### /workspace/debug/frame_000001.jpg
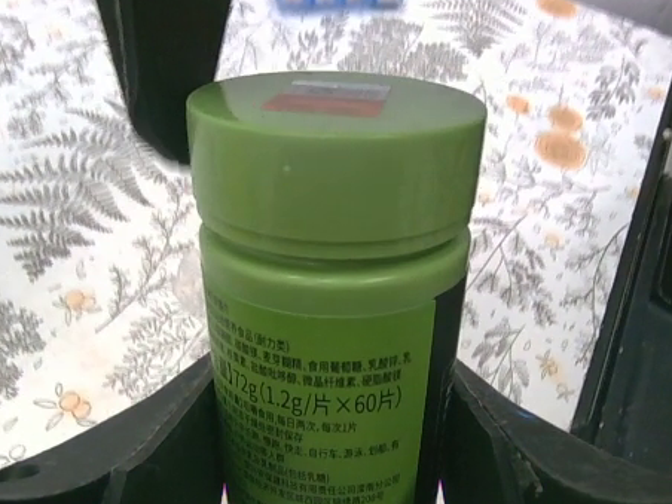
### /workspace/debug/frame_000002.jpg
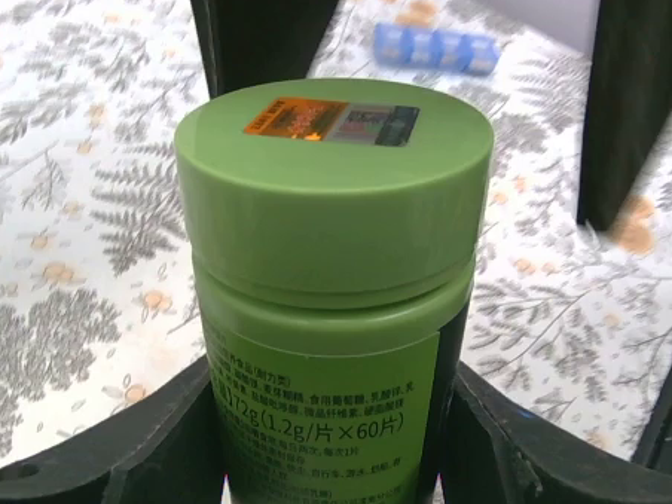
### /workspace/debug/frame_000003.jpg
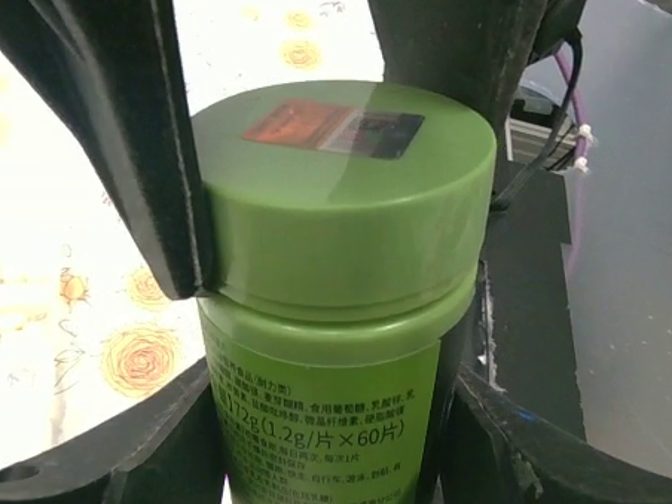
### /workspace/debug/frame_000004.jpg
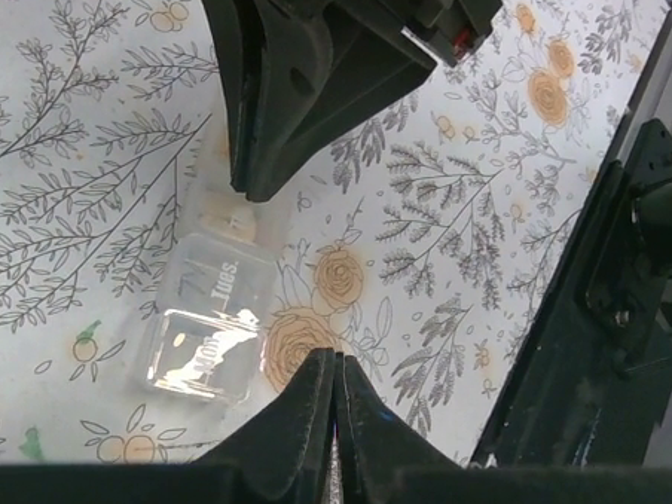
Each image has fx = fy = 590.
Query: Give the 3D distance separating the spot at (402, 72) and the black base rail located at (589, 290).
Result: 0.241 m
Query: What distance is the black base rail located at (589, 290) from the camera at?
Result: 0.366 m
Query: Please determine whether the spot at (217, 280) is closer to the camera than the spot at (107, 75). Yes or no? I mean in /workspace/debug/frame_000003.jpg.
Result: no
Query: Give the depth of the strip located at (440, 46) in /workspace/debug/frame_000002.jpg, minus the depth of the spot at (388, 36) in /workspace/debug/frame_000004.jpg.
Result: 0.411 m
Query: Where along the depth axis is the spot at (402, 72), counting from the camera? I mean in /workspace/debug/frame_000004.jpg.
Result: 0.186 m
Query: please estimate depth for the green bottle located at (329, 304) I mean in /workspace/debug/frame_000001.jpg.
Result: 0.086 m
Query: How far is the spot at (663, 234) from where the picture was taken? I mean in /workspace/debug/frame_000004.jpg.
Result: 0.390 m
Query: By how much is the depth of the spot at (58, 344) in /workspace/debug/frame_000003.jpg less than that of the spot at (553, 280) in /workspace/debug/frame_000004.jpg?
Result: 0.089 m
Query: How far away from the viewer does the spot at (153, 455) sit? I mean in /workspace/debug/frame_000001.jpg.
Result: 0.083 m
